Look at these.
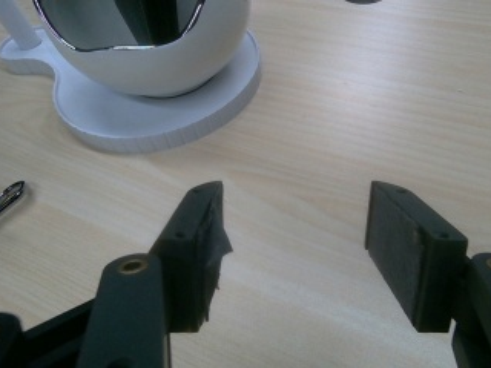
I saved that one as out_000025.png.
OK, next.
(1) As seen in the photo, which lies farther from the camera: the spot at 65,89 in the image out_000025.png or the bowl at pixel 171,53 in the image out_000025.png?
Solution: the spot at 65,89 in the image out_000025.png
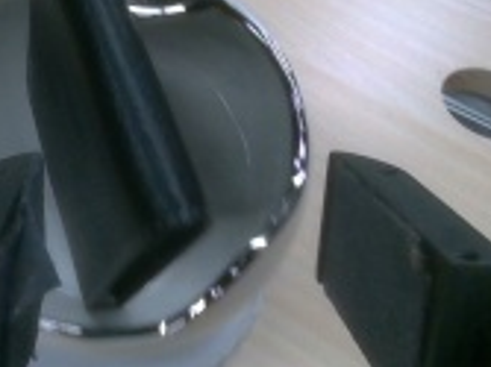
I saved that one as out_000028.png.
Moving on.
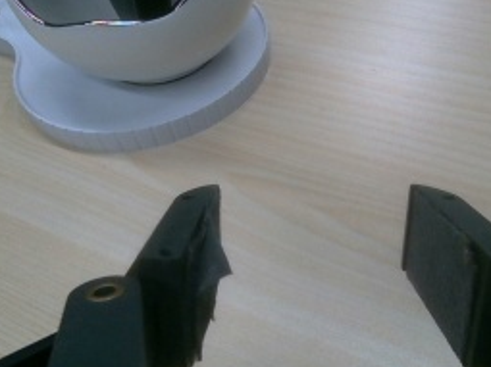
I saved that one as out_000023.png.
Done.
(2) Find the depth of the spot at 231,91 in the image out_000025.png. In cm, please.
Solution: 23.9 cm
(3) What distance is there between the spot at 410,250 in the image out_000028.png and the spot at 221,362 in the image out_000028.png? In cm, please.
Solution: 17.3 cm
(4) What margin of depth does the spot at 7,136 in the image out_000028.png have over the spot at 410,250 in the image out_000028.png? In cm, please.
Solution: 13.1 cm
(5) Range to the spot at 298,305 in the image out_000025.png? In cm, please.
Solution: 15.6 cm
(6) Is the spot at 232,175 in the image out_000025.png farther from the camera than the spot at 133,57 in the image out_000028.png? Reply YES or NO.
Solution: YES
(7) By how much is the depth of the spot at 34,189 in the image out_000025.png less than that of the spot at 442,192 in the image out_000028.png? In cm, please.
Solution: 8.8 cm
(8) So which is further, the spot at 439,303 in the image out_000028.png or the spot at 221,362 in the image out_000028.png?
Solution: the spot at 221,362 in the image out_000028.png
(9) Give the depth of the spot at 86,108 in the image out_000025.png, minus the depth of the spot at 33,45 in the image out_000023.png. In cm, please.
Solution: -4.3 cm
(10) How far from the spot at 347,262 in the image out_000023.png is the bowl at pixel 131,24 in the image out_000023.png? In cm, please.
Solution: 14.3 cm
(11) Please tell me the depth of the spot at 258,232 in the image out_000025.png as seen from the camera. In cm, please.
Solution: 18.3 cm
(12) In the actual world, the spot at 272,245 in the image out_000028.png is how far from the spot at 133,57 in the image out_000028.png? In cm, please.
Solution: 10.3 cm
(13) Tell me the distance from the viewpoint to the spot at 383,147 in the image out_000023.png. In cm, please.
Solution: 21.2 cm
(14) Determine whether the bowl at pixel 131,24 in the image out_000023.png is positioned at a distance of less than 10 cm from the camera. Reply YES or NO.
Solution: NO
